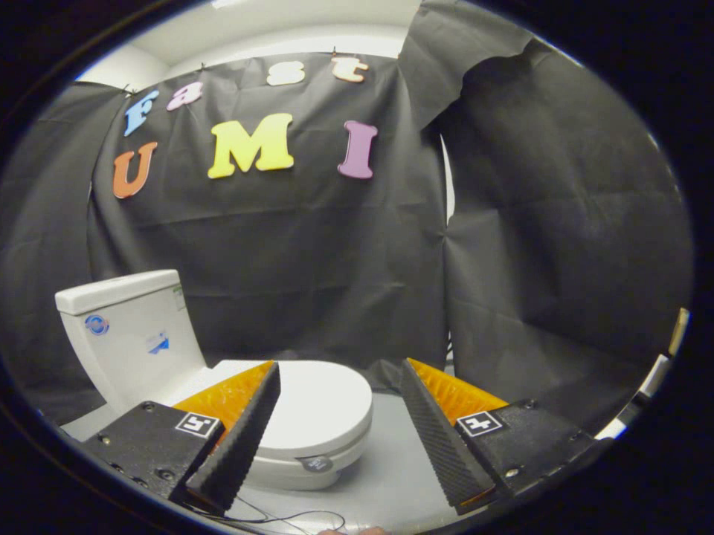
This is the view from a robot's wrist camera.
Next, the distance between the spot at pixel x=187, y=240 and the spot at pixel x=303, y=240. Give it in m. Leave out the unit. 0.491
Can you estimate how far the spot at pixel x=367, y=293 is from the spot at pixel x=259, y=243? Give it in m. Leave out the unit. 0.480
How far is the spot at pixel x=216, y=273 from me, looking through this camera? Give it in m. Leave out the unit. 0.839
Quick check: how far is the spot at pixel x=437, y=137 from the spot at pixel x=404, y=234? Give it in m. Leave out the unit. 0.484
